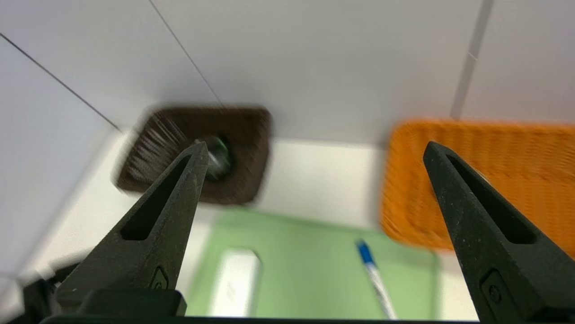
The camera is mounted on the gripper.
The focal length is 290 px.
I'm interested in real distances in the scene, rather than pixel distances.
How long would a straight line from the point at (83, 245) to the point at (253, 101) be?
approx. 48.7 centimetres
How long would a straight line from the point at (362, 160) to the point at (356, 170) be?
approx. 2.4 centimetres
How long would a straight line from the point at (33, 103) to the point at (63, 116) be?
approx. 6.2 centimetres
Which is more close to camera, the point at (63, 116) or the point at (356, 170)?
the point at (356, 170)
